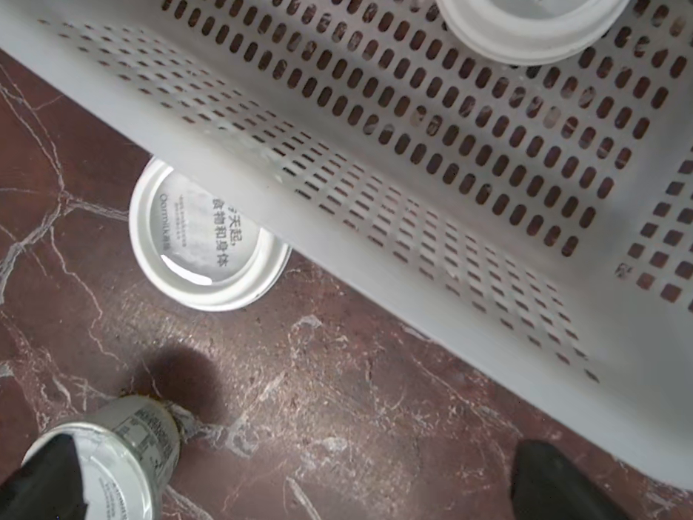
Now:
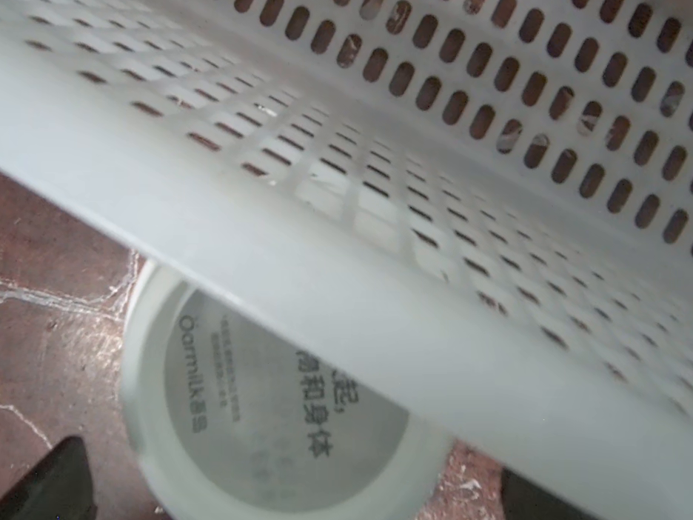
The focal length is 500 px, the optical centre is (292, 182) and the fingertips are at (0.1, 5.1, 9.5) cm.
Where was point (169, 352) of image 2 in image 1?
[153, 209]
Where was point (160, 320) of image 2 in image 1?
[148, 194]
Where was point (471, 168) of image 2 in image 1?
[343, 141]
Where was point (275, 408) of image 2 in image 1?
[202, 229]
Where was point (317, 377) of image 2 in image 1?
[221, 212]
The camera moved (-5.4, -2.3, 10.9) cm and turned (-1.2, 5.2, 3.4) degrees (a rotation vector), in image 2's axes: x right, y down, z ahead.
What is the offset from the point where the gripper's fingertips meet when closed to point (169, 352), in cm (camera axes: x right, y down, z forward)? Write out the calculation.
In image 1: (153, 209)
Lens distortion: small
Corrected for the turn = (153, 209) rotated by (1.2, -5.2, -3.4) degrees = (105, 209)
Shift in y = 209 − 352 = -143 px
Pixels from centre = 209 − 182 = 27 px
Depth = (focal length × move down − pixels from centre × move ahead) ÷ shift = (500 × (-2.3) − 27 × 10.9) ÷ (-143) = (-1150 − 294.3) ÷ (-143) = -1444.3 ÷ (-143) = 10.1 cm
Right of the camera ≈ -2.5 cm
Down from the camera ≈ 3.2 cm
Offset = (right, down, depth) − fingertips = (-2.5, 3.2, 10.1) − (0.1, 5.1, 9.5) = (-2.6, -1.9, 0.6) cm
Between the fingers? maybe
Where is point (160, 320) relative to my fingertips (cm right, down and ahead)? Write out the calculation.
In image 1: (148, 194)
Lens distortion: small
Corrected for the turn = (148, 194) rotated by (1.2, -5.2, -3.4) degrees = (98, 194)
Shift in y = 194 − 320 = -126 px
Pixels from centre = 194 − 182 = 12 px
Depth = (focal length × move down − pixels from centre × move ahead) ÷ shift = (500 × (-2.3) − 12 × 10.9) ÷ (-126) = (-1150 − 130.8) ÷ (-126) = -1280.8 ÷ (-126) = 10.2 cm
Right of the camera ≈ -2.7 cm
Down from the camera ≈ 2.6 cm
Offset = (right, down, depth) − fingertips = (-2.7, 2.6, 10.2) − (0.1, 5.1, 9.5) = (-2.8, -2.5, 0.7) cm
Between the fingers? no
